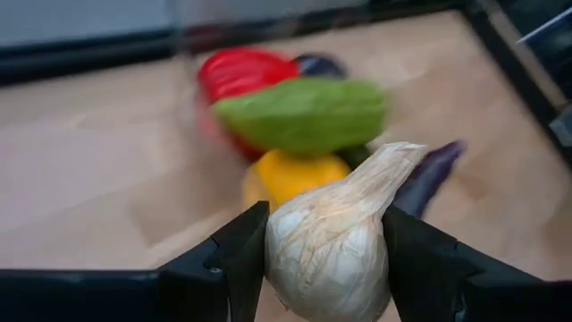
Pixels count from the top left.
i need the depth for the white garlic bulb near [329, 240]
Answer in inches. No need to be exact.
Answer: 3 inches
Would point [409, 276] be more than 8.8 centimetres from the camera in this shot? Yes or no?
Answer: no
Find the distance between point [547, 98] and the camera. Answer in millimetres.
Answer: 560 millimetres
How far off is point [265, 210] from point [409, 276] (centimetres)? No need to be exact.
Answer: 5 centimetres
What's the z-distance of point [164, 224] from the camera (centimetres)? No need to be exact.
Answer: 21 centimetres
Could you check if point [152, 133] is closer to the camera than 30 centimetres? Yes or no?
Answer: yes
